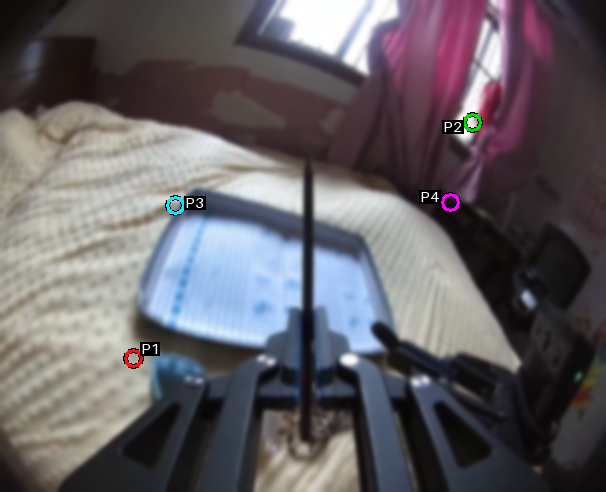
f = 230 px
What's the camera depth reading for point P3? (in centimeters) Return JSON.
{"estimate_cm": 35.5}

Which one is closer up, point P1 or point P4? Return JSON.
{"estimate": "point P1"}

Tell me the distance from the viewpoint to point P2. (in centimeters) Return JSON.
{"estimate_cm": 101.6}

